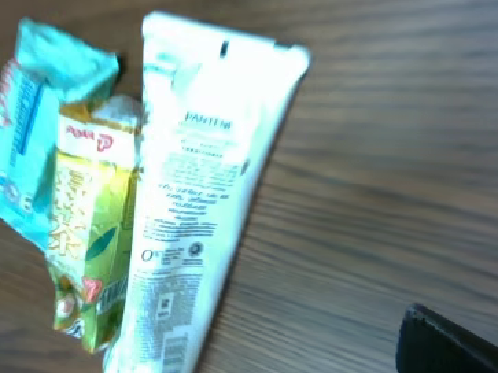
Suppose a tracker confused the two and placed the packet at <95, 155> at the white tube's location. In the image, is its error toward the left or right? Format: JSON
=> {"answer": "right"}
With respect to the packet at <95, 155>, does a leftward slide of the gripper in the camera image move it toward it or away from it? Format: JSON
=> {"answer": "toward it"}
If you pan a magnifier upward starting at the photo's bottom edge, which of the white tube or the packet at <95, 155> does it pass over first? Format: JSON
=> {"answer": "the packet"}
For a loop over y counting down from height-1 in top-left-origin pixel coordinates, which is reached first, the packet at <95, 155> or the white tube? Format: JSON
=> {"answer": "the packet"}
